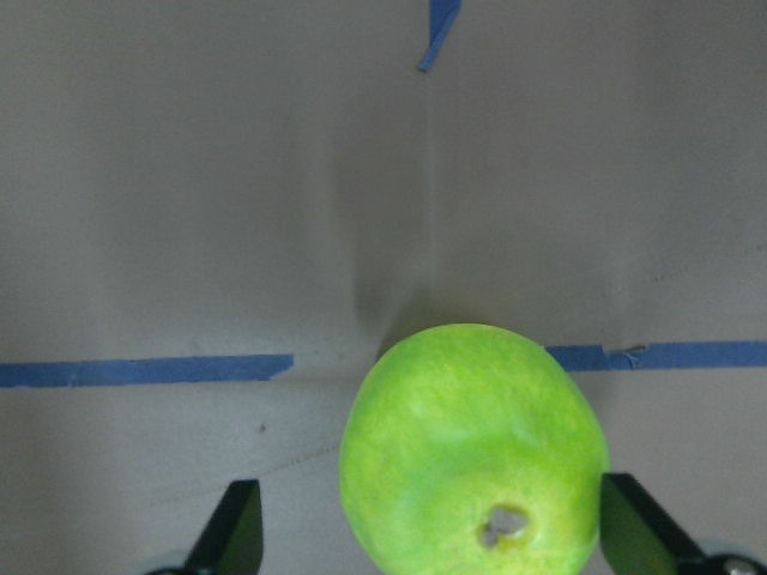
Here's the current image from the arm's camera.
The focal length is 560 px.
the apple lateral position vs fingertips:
right: 0.011 m
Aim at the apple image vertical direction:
up
